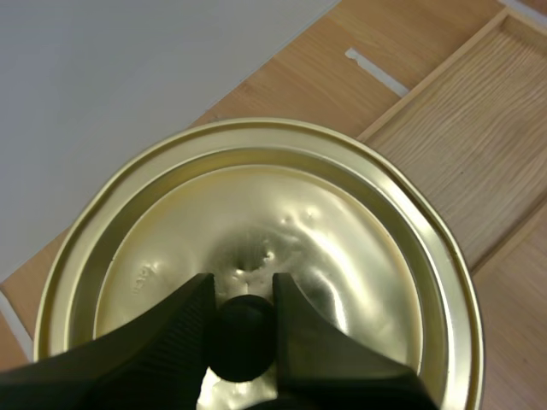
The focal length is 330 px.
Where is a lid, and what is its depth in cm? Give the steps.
Pixel: (248, 200)
Opposite edges: (72, 228), (468, 276)
Size in pixels = √((468 - 72)² + (276 - 228)²) = 399 px
Real size ≈ 16.1 cm
Distance from the camera = focal length × real size / size in pixels = 330 × 16.1 / 399 = 13.3 cm
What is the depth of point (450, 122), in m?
0.322
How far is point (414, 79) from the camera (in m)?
0.350
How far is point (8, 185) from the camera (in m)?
0.372
